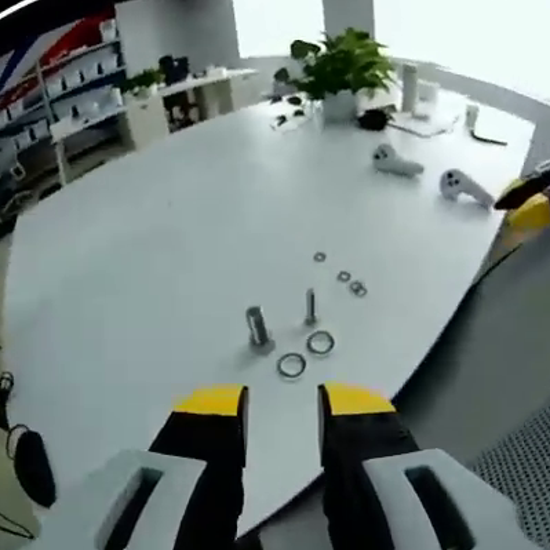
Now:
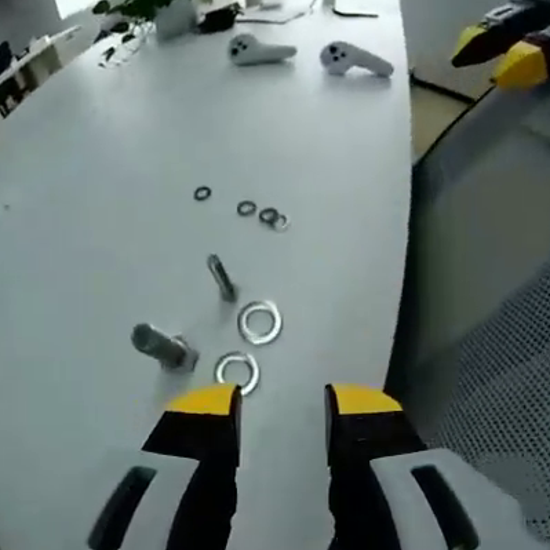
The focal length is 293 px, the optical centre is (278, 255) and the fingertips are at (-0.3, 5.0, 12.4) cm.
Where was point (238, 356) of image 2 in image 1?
[298, 357]
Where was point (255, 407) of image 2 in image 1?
[296, 391]
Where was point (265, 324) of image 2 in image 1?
[325, 346]
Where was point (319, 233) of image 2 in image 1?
[383, 307]
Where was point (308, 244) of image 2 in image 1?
[373, 311]
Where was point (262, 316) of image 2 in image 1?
[325, 340]
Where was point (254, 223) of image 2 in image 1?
[344, 287]
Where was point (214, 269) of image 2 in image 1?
[308, 298]
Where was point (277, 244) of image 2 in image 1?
[354, 304]
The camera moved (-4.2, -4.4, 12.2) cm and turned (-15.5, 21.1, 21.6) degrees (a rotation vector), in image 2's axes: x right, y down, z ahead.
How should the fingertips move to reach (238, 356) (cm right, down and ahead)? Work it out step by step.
Match in image 1: (298, 357)
Lens distortion: small
Without the rotation = (298, 357) rotated by (15.5, -21.1, -21.6) degrees = (212, 282)
Parallax in y = 282 - 356 = -74 px
Pixels from centre = 282 - 255 = 27 px
Depth = (focal length * move down - pixels from centre * move ahead) / parallax = (293 * (-4.4) - 27 * 12.2) / (-74) = (-1289.2 - 329.4) / (-74) = -1618.6 / (-74) = 21.9 cm
Right of the camera ~ -3.1 cm
Down from the camera ~ 7.9 cm
From the fingertips = (right, down, depth) - fingertips = (-3.1, 7.9, 21.9) - (-0.3, 5.0, 12.4) = (-2.8, 2.9, 9.5) cm
Between the fingers? no
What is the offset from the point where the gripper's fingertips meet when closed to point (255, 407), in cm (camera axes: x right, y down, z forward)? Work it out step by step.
Match in image 1: (296, 391)
Lens distortion: significant, but it mostly cancels in the depth
Without the rotation = (296, 391) rotated by (15.5, -21.1, -21.6) degrees = (223, 311)
Parallax in y = 311 - 407 = -96 px
Pixels from centre = 311 - 255 = 56 px
Depth = (focal length * move down - pixels from centre * move ahead) / parallax = (293 * (-4.4) - 56 * 12.2) / (-96) = (-1289.2 - 683.2) / (-96) = -1972.4 / (-96) = 20.5 cm
Right of the camera ~ -1.7 cm
Down from the camera ~ 11.8 cm
From the fingertips = (right, down, depth) - fingertips = (-1.7, 11.8, 20.5) - (-0.3, 5.0, 12.4) = (-1.4, 6.8, 8.1) cm
Between the fingers? no
